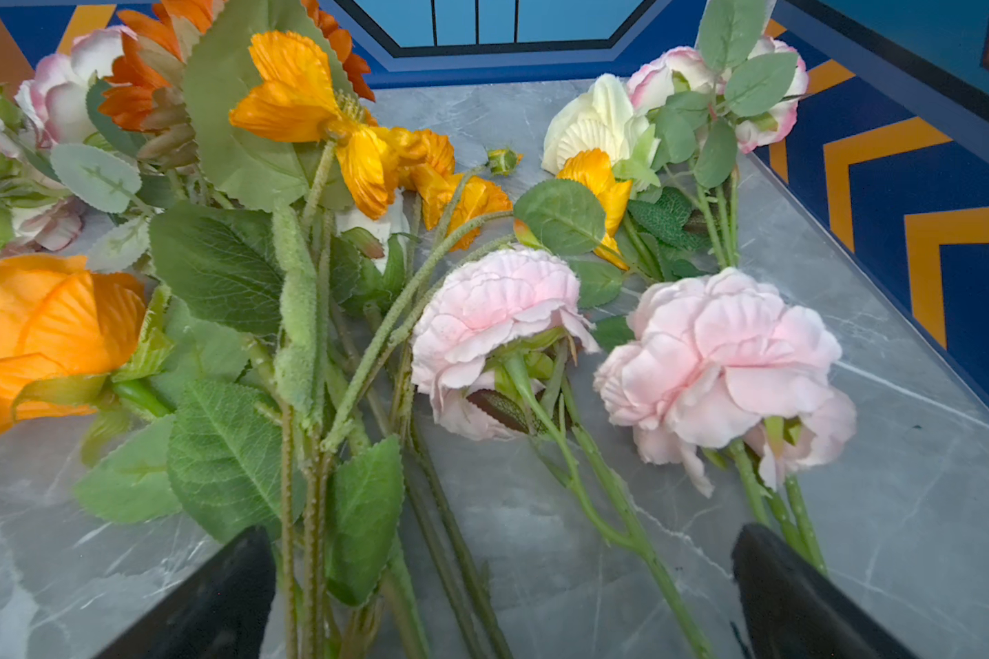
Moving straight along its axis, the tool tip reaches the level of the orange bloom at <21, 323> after 0.082 m.
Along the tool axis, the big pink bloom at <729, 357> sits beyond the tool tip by 0.057 m.
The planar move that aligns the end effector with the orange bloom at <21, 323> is 0.171 m to the left and 0.000 m up.
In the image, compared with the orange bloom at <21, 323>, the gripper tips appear lower.
